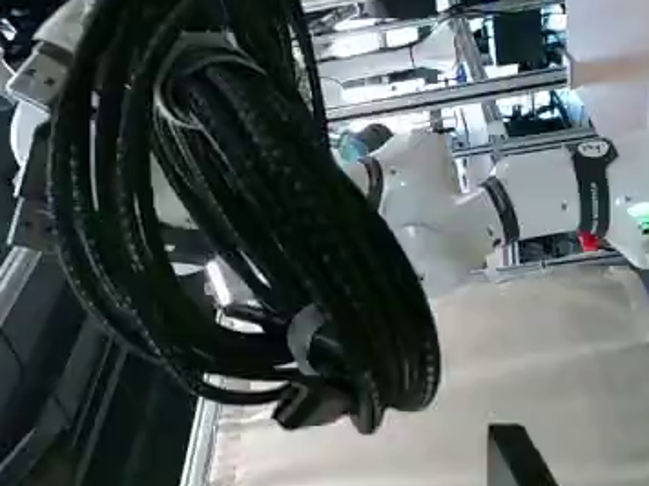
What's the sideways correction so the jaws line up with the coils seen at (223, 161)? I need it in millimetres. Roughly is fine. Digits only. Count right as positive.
-17
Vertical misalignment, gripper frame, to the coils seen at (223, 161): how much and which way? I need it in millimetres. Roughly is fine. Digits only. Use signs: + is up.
57
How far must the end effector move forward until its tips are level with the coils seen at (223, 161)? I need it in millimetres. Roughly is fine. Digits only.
31
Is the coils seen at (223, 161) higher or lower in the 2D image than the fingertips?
higher
